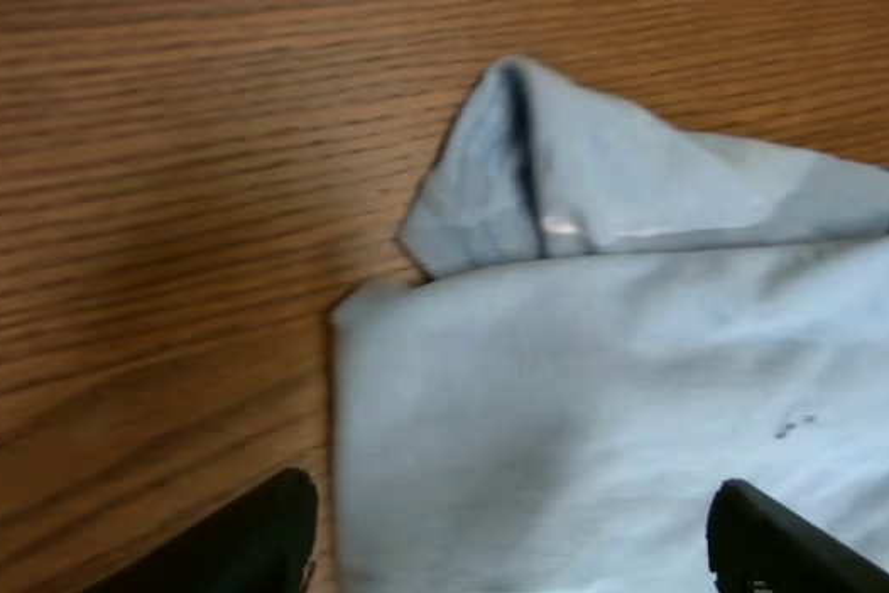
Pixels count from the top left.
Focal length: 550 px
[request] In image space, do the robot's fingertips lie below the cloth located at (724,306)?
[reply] Yes.
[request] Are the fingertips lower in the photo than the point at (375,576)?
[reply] No.
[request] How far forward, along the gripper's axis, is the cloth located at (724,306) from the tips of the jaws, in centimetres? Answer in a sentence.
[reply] The remaining forward travel before the fingers are even with the cloth located at (724,306) is 8.2 centimeters.
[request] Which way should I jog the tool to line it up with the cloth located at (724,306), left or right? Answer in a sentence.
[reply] The cloth located at (724,306) lies to the gripper's right.
